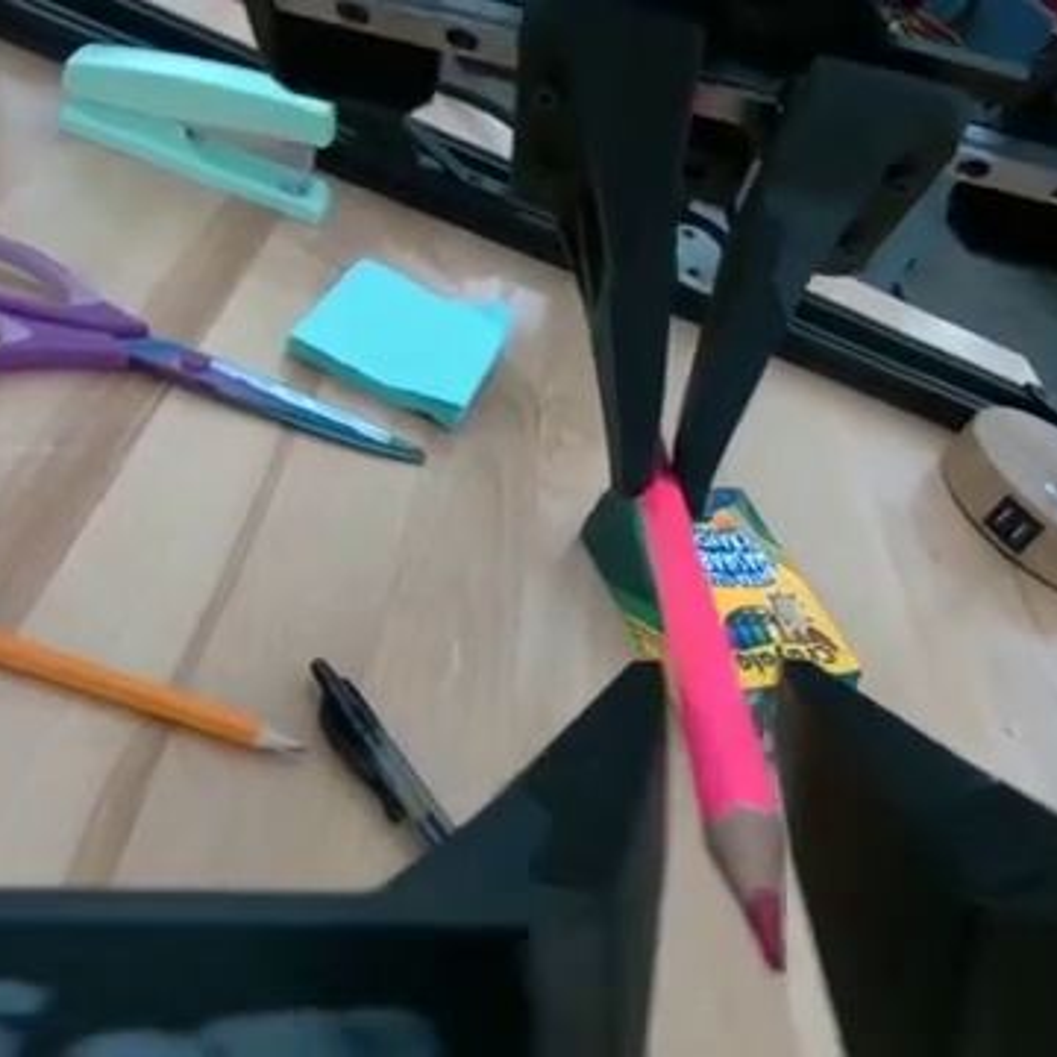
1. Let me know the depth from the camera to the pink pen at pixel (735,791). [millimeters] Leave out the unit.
95
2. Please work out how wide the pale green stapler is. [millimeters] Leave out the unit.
53
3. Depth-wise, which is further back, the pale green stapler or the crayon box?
pale green stapler
